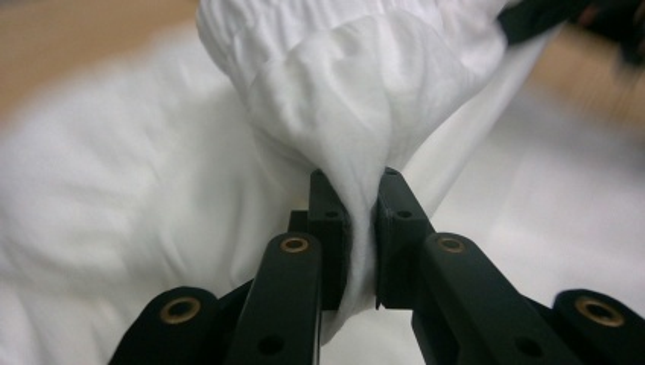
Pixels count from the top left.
Depth estimate for the spot at pixel (x=408, y=139), please.
1. 19.0 centimeters
2. 12.1 centimeters
2. 12.1 centimeters
Measure the straight-line distance from the spot at pixel (x=158, y=190) to the spot at pixel (x=11, y=210).
1. 8.1 centimeters
2. 12.2 centimeters
1. 8.1 centimeters
Tell me the distance from the viewpoint to the spot at pixel (x=11, y=210).
1. 33.4 centimeters
2. 19.1 centimeters
3. 58.5 centimeters
4. 102.5 centimeters
2. 19.1 centimeters
Roughly how far is the spot at pixel (x=187, y=276) from the spot at pixel (x=607, y=160) in the actual scene?
1. 15.1 centimeters
2. 29.0 centimeters
2. 29.0 centimeters
What's the 3D distance the spot at pixel (x=408, y=139) to the spot at pixel (x=31, y=184)?
1. 22.7 centimeters
2. 32.8 centimeters
1. 22.7 centimeters
